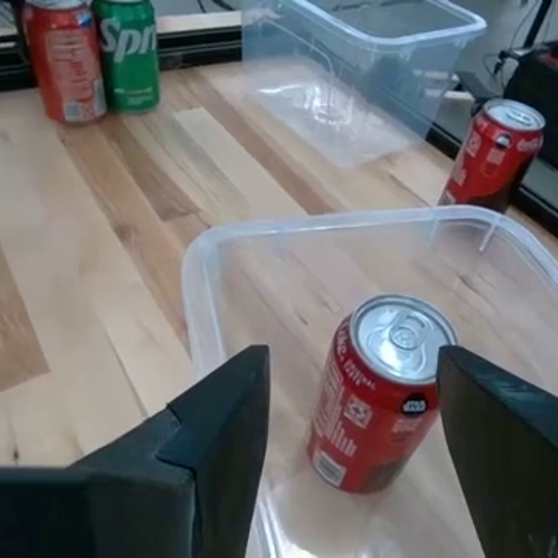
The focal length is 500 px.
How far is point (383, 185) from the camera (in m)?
0.56
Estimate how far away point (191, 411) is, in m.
0.07
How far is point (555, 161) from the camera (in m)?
2.41
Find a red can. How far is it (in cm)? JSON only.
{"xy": [59, 30], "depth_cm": 47.8}
